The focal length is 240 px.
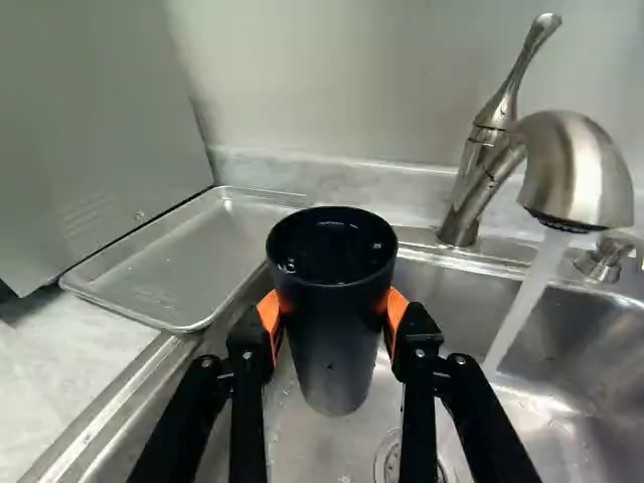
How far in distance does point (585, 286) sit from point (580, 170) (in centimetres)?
30.1

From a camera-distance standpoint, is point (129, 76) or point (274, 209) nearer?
point (129, 76)

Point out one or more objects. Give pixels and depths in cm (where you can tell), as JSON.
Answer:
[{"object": "tabletop", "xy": [50, 403]}, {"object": "sink", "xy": [443, 301], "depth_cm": 38.6}, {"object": "black cup", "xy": [336, 341]}, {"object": "faucet", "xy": [582, 167], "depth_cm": 12.3}, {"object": "metal tray", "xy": [186, 263], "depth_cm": 35.7}]

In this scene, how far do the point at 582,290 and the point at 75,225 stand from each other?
2.196ft

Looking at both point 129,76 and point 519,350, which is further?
point 519,350

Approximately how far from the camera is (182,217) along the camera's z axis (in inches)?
17.72

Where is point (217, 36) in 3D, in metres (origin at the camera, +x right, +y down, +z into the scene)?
(-0.197, -0.375, 0.412)

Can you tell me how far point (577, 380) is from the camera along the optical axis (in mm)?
355

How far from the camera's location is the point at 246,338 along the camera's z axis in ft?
0.412

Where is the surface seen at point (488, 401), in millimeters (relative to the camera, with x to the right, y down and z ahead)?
(66, 63, 100)

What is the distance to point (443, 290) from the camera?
14.80 inches

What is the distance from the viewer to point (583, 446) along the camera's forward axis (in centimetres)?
32.6

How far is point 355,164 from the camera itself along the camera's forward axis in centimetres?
44.6

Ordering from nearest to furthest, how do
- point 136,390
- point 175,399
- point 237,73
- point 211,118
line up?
point 175,399 < point 136,390 < point 237,73 < point 211,118

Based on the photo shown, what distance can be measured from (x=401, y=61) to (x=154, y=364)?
0.501m

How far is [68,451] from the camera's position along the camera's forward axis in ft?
0.583

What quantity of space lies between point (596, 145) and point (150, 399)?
1.224 feet

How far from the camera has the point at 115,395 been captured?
0.698ft
